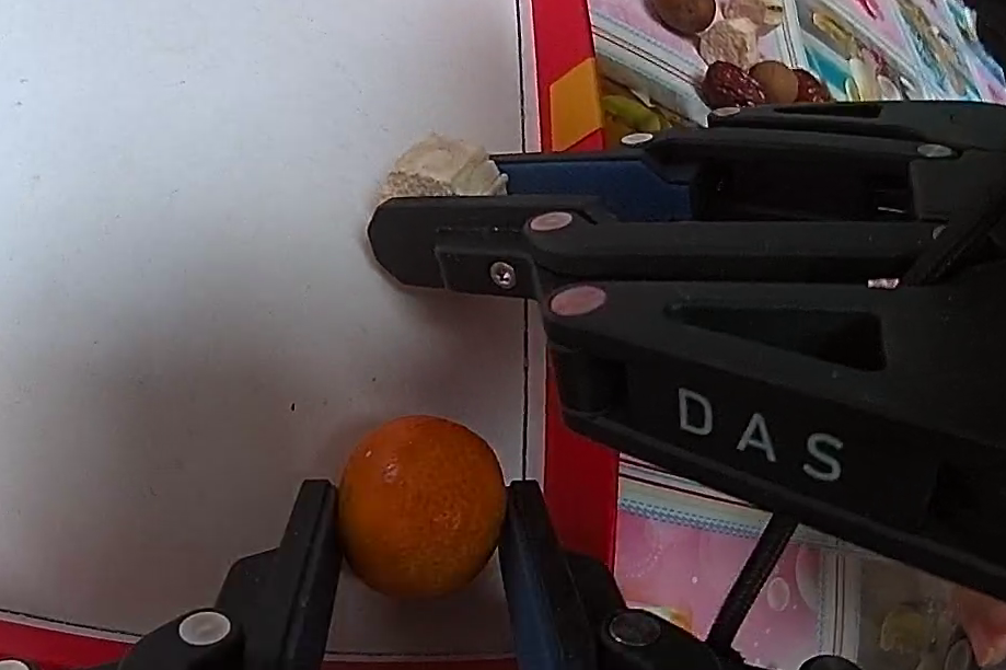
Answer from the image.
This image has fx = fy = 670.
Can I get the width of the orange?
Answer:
2.8 cm
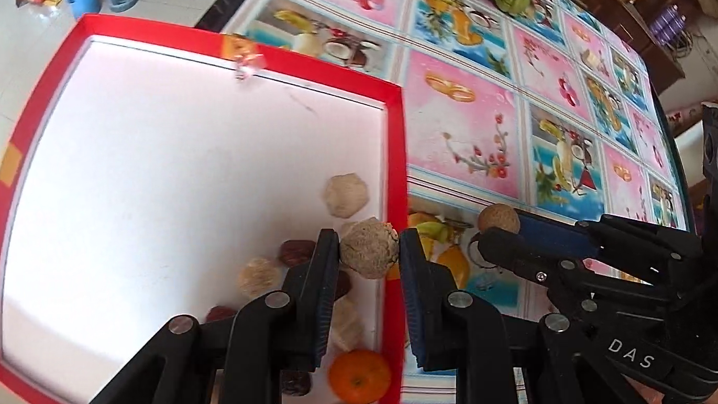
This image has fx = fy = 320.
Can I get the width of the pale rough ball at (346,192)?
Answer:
2.7 cm
